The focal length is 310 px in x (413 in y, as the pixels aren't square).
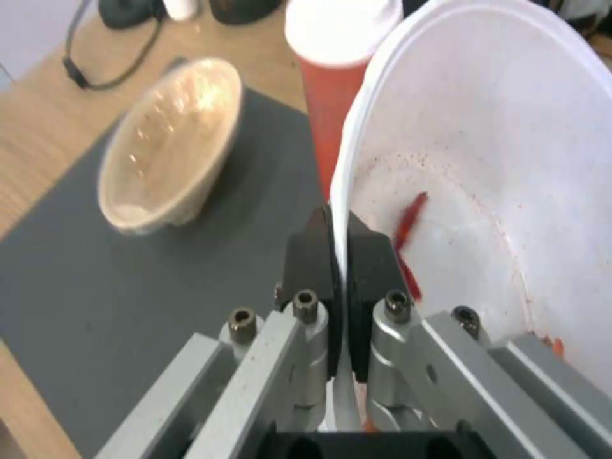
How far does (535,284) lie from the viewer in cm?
19.7

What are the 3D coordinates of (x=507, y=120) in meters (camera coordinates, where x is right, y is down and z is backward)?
(0.121, -0.050, -0.185)

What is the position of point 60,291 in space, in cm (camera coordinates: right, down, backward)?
(-30.0, 5.4, -37.1)

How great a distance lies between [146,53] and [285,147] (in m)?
0.364

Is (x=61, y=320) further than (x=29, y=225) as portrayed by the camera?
No

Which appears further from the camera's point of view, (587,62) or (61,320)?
(61,320)

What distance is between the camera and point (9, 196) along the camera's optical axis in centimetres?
45.9

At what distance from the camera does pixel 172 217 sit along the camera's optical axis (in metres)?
0.324

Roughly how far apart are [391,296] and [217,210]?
33.6 centimetres

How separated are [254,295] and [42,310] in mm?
258

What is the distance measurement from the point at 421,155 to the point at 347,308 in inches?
4.83

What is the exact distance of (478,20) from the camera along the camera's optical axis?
0.153 m

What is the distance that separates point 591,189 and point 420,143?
9.7cm

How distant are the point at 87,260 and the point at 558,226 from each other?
47.6cm

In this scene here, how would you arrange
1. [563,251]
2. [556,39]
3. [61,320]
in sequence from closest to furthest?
[556,39] → [563,251] → [61,320]

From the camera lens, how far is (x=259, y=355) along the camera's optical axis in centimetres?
7.2

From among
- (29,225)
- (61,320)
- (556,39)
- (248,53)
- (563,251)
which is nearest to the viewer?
(556,39)

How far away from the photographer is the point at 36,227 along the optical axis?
42.2 cm

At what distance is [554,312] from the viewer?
0.620ft

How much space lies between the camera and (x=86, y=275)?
0.375 metres

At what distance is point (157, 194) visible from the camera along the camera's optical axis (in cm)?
38.5

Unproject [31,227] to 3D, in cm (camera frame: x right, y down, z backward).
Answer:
(-38.1, -0.4, -42.2)

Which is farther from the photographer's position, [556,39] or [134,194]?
[134,194]
